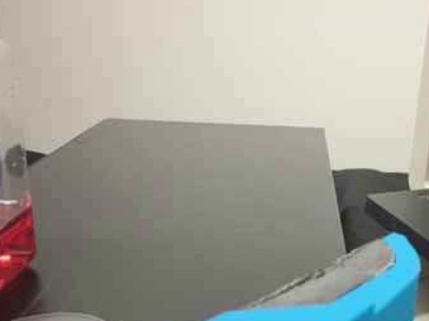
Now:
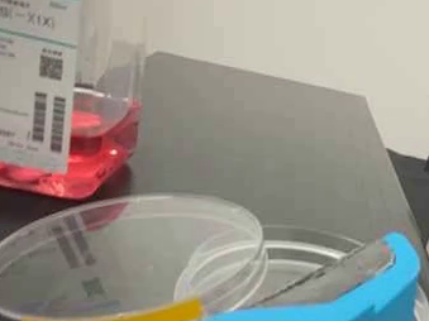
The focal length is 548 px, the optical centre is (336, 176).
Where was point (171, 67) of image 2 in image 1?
[113, 135]
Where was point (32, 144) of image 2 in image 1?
out of view
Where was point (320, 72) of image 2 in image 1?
[290, 104]
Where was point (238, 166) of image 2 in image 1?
[159, 244]
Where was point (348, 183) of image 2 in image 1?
[283, 242]
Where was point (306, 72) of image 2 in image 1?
[276, 106]
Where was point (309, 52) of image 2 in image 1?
[275, 85]
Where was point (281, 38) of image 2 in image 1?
[245, 76]
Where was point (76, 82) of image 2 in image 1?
out of view
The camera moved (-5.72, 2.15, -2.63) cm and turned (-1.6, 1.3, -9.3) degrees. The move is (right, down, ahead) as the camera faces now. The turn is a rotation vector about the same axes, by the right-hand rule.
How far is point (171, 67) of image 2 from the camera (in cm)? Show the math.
Same point in image 1: (113, 135)
Lens distortion: small
Corrected for the turn = (113, 135) rotated by (1.6, -1.3, 9.3) degrees = (109, 82)
Shift in x = 109 - 171 = -62 px
Pixels from centre = 109 - 336 = -227 px
Depth = (focal length × move right - pixels from centre × move ahead) / shift = (548 × (-5.72) - (-227) × (-2.63)) / (-62) = (-3134.56 - 597.01) / (-62) = -3731.57 / (-62) = 60.2 cm
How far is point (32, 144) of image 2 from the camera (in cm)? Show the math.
Same point in image 1: out of view, so can't triangulate
Depth ≈ 25.8 cm
